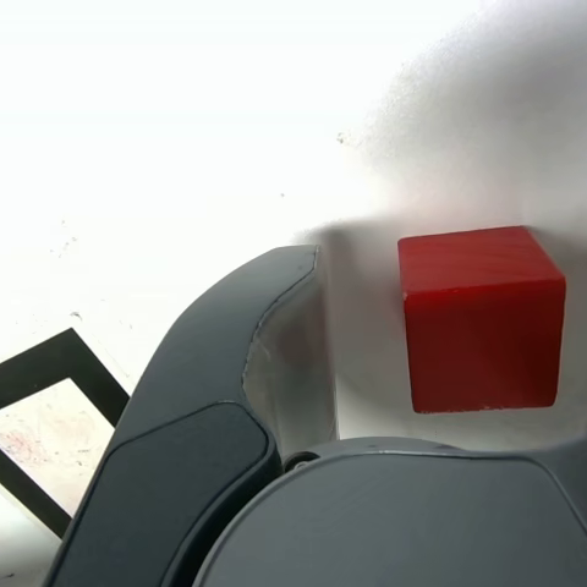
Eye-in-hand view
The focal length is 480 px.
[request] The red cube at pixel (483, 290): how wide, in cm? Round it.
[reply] 4 cm
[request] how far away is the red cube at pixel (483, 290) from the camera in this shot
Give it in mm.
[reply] 119 mm
